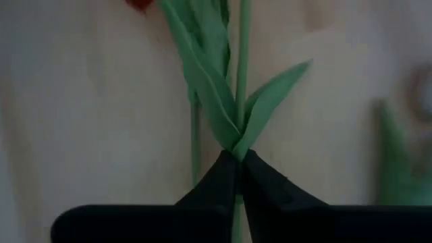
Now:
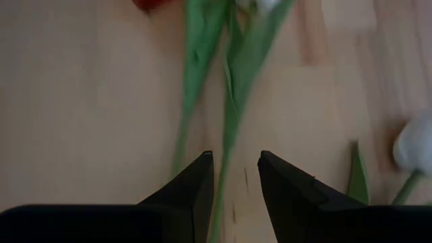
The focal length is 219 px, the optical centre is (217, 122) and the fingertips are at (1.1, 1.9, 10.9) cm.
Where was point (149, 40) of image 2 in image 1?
[149, 39]
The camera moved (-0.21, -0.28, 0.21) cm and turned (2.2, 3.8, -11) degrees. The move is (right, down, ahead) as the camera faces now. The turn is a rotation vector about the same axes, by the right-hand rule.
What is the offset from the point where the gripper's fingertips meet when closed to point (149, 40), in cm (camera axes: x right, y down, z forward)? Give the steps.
Match in image 1: (149, 39)
Lens distortion: small
With the camera's turn undone = (149, 39) rotated by (-2.2, -3.8, 11) degrees = (151, 34)
Shift in y = 34 − 40 = -6 px, too small to triangulate
Depth by eye ≈ 14.6 cm
Right of the camera = (x − centre x) × depth / focal length = (149 − 217) × 14.6 / 219 = -4.5 cm
Down from the camera = (y − centre y) × depth / focal length = (40 − 122) × 14.6 / 219 = -5.5 cm
From the fingertips = (right, down, depth) − fingertips = (-4.5, -5.5, 14.6) − (1.1, 1.9, 10.9) = (-5.6, -7.4, 3.7) cm
Would the fingertips close on that exact spot? no
